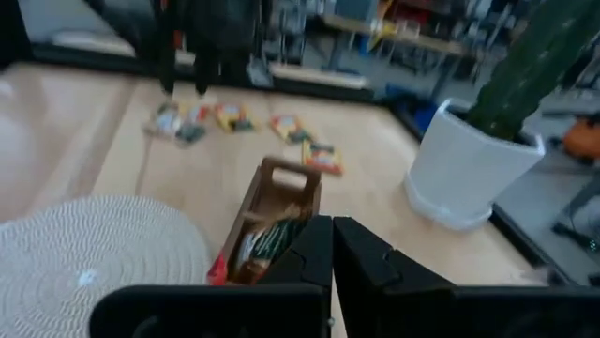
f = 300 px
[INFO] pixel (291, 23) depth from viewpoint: 2.03m.
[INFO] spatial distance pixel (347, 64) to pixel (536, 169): 2.15m.
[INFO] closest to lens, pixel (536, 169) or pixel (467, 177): Pixel (467, 177).
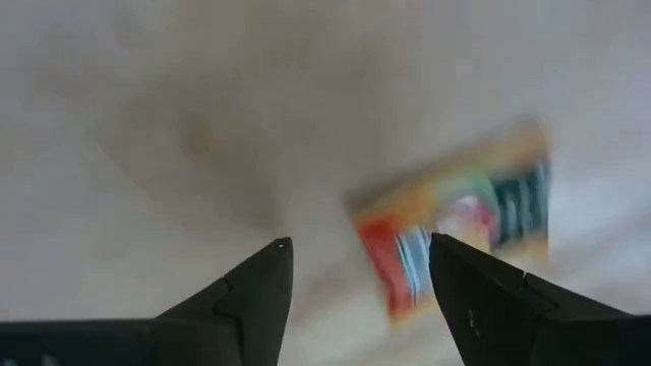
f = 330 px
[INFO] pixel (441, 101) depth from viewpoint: 0.10m.
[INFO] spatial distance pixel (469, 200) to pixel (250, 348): 0.09m.
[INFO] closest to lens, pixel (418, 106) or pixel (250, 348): Pixel (250, 348).
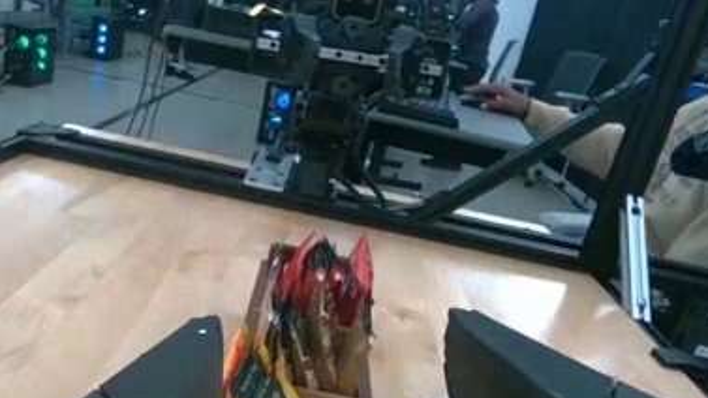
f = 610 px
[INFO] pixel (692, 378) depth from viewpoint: 0.57m.
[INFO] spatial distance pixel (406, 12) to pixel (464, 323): 0.57m.
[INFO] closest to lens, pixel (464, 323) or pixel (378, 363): Pixel (464, 323).
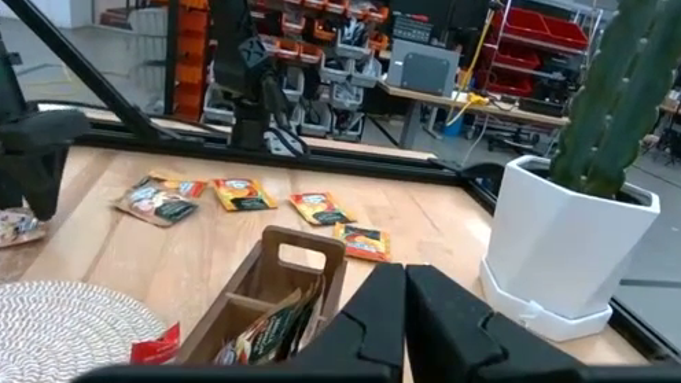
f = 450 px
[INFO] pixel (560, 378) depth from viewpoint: 0.04m.
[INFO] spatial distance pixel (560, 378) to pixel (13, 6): 0.68m.
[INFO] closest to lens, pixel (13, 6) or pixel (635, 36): Pixel (635, 36).
